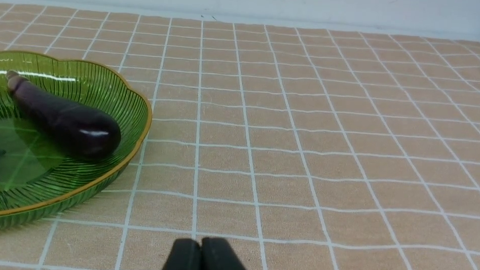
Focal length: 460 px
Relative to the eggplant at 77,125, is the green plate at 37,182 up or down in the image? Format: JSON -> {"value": "down"}
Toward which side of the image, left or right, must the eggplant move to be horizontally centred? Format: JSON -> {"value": "right"}
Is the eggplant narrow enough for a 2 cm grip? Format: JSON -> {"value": false}
